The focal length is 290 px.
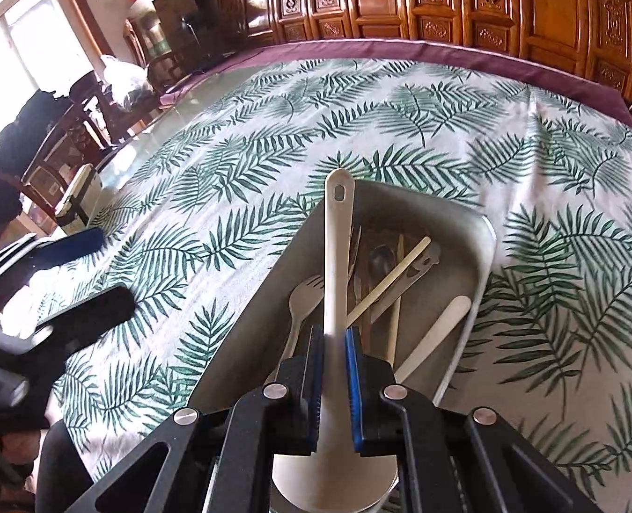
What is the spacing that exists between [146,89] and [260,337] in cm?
181.7

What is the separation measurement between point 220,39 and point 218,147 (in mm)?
1561

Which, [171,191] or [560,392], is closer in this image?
[560,392]

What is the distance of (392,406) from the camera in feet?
0.240

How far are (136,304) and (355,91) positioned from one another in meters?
0.432

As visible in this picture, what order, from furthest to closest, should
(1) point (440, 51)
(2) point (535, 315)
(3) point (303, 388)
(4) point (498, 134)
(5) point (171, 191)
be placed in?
(1) point (440, 51), (5) point (171, 191), (4) point (498, 134), (2) point (535, 315), (3) point (303, 388)

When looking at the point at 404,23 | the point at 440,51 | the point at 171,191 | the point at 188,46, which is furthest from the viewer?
the point at 188,46

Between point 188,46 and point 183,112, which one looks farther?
point 188,46

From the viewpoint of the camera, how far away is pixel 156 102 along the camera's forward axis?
4.376ft

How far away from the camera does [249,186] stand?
327mm

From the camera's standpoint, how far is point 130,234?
35.3 centimetres

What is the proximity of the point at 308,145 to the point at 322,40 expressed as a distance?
1129mm

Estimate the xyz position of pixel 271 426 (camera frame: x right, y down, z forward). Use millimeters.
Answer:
(-13, 47, 69)

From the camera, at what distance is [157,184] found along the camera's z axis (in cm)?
41.1

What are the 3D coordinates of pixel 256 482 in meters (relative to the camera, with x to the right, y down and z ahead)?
(-0.014, 0.049, 0.048)

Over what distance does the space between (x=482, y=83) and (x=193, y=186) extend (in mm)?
483

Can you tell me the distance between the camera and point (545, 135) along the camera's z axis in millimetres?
258

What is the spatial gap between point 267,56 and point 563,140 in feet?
4.166

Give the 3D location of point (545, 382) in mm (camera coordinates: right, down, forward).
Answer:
(155, 85, 136)

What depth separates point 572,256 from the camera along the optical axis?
0.174 m

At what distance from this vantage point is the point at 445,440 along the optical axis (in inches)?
2.42

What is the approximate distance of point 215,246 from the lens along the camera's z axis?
0.287m

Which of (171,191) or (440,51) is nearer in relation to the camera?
(171,191)
